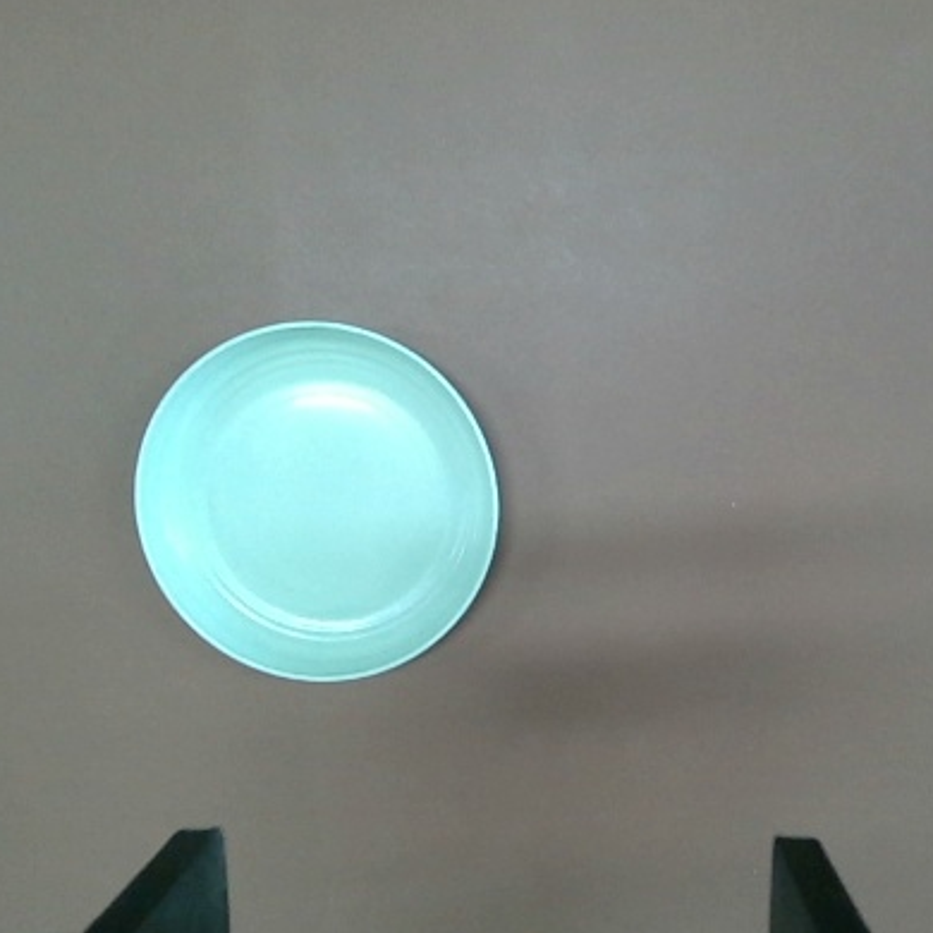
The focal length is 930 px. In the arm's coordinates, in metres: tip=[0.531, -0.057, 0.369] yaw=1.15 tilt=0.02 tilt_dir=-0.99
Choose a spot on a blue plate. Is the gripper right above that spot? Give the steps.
Blue plate: at (314, 467)
Going straight down, the gripper lands at: (550, 536)
Error right in the picture ≈ -0.131 m
Error up in the picture ≈ 0.041 m
Picture right, in the arm's axes = (cos(yaw), sin(yaw)) = (cos(1.15), sin(1.15)) = (0.408, 0.913)
Picture up, in the arm's axes = (-sin(yaw), cos(yaw)) = (-0.913, 0.408)
Move = error right × picture right + error up × picture up = -0.131 × (0.408, 0.913) + 0.041 × (-0.913, 0.408) = (-0.091, -0.103) m
Target = tip + move = (0.531, -0.057) + (-0.091, -0.103) = (0.440, -0.160) m
Length of the move = √((-0.091)² + (-0.103)²) = 0.137 m
Lined up (within 0.02 m)? 0.137 ≥ 0.02, so no
